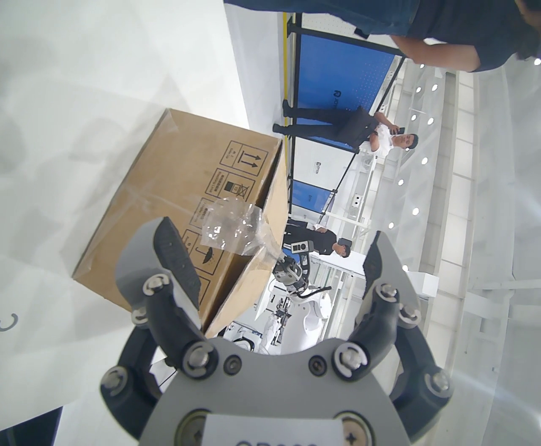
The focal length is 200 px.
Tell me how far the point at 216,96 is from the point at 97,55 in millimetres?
200

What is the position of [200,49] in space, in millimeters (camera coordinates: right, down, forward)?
(-105, -245, 272)

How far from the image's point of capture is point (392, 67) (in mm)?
1871

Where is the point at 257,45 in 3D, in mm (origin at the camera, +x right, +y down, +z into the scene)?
(-133, -1384, 1509)

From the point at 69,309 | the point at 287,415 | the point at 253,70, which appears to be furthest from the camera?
the point at 253,70

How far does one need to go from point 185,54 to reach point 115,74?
0.356 ft

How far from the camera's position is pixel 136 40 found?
0.626ft

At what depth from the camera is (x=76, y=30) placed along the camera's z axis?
5.59 inches

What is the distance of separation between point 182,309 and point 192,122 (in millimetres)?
246

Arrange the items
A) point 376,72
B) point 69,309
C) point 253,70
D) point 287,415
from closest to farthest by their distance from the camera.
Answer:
1. point 287,415
2. point 69,309
3. point 253,70
4. point 376,72

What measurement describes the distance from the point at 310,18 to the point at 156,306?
100.74 inches

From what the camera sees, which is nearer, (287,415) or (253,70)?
(287,415)

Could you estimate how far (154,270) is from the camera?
0.260ft

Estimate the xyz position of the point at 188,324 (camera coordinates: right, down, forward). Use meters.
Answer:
(-0.030, 0.036, 0.069)

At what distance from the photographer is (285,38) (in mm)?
1867

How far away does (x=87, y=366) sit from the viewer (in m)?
0.269

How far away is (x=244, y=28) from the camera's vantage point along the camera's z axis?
1277 millimetres

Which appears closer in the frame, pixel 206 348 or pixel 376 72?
pixel 206 348

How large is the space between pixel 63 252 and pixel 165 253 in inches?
7.78

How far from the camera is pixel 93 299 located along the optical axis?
247mm

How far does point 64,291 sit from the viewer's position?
209mm

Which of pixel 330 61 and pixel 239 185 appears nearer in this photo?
pixel 239 185

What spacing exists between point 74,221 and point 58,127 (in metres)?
0.092
